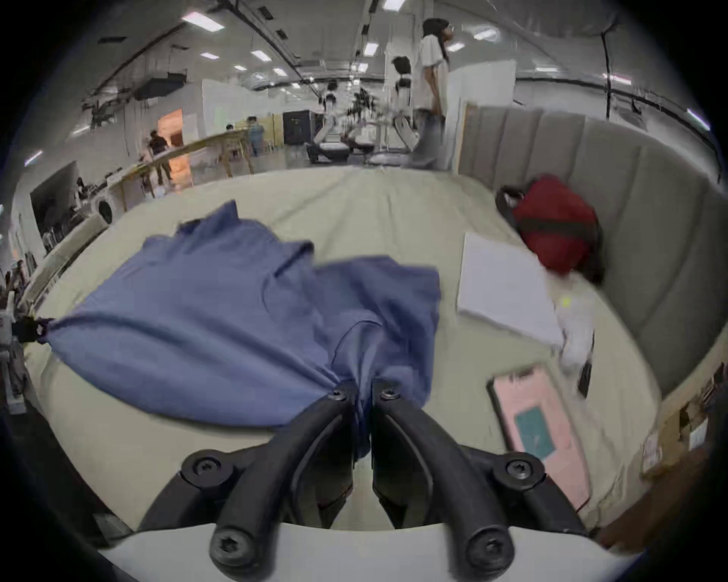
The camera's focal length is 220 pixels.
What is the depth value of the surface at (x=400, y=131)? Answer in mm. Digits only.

1883

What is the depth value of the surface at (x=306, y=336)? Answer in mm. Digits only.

158

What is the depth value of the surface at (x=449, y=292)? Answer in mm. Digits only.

252

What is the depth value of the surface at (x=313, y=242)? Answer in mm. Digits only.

329

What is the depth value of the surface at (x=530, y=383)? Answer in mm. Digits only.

149

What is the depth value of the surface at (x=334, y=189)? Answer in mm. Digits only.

555

